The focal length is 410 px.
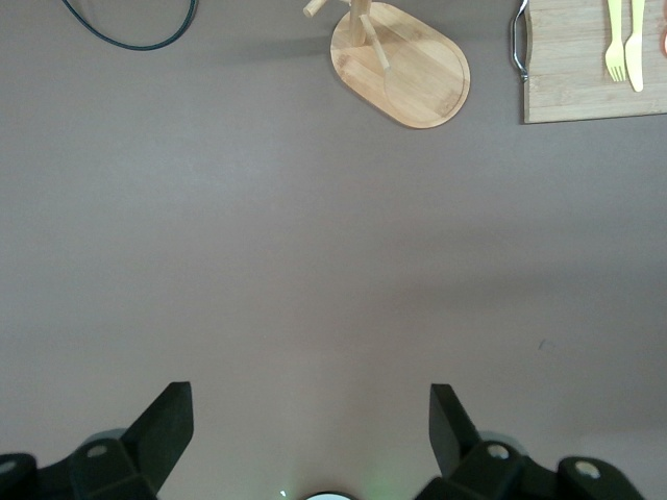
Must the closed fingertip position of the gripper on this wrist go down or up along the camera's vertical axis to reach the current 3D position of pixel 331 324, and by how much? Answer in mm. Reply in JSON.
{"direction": "down", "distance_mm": 53}

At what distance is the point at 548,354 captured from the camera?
67.4 cm

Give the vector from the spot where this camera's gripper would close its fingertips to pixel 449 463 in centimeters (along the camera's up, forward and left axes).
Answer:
(-0.2, -4.1, -4.5)

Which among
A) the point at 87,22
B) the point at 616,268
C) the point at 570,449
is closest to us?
the point at 87,22

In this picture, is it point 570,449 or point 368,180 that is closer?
point 368,180

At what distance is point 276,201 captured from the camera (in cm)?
63.6

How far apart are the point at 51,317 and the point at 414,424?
639 mm

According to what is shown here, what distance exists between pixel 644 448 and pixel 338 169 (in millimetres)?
716

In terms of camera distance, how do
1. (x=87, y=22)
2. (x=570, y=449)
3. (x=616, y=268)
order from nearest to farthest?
(x=87, y=22) < (x=616, y=268) < (x=570, y=449)

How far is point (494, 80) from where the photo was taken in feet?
1.990

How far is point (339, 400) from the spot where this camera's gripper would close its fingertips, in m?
0.557

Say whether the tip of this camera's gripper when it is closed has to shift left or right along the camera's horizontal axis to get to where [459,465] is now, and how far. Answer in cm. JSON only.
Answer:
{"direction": "right", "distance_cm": 4.3}

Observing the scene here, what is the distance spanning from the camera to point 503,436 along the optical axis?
2.291 ft

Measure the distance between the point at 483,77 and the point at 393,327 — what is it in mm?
413

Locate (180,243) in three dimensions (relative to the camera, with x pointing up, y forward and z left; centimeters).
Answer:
(1.8, 64.7, 25.0)

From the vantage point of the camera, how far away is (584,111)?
59.7 centimetres

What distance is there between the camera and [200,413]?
69.4 centimetres

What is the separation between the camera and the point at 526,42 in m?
0.593

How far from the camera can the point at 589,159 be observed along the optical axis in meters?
0.625

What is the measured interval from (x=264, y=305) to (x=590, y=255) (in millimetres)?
536

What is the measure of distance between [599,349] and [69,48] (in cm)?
96.8

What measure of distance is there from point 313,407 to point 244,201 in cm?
36.6

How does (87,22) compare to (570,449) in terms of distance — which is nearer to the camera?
(87,22)

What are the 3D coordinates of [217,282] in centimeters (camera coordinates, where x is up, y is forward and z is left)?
(-4.6, 65.7, 19.4)

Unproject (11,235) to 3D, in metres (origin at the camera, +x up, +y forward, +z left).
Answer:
(0.030, 0.646, 0.524)

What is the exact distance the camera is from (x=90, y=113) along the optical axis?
0.616m
